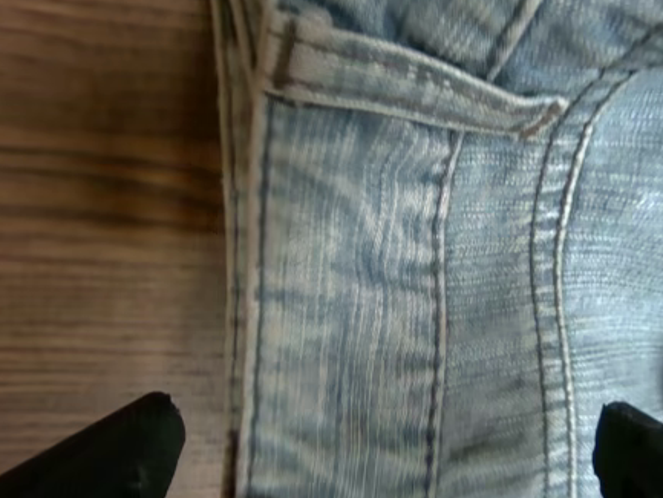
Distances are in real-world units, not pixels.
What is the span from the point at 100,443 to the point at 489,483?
3.07 inches

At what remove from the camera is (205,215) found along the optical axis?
0.137 metres

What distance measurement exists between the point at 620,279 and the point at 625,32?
6.0 cm

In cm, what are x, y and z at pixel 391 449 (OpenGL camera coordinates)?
(1.2, -4.0, -9.9)

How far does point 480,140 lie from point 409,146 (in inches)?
0.62

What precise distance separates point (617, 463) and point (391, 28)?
0.084 meters

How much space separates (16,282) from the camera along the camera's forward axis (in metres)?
0.136

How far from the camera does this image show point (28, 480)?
0.215 ft

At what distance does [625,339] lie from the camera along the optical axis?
11.5 cm

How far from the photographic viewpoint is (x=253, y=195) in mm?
91

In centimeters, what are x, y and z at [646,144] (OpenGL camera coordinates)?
(6.8, 2.3, -10.0)

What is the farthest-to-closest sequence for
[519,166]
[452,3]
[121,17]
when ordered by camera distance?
[121,17]
[519,166]
[452,3]

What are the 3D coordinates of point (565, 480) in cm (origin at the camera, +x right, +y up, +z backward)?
(5.5, -5.5, -11.2)

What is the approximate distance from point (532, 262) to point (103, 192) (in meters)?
0.107

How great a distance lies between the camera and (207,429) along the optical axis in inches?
6.03

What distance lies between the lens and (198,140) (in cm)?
13.2

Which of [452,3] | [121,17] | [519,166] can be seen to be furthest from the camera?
[121,17]

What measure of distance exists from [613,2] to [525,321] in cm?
6.6

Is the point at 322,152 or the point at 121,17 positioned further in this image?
the point at 121,17

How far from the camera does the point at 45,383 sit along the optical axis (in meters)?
0.144

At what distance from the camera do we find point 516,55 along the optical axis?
0.260ft

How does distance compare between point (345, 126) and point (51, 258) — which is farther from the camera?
point (51, 258)

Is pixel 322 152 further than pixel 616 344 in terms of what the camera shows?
No
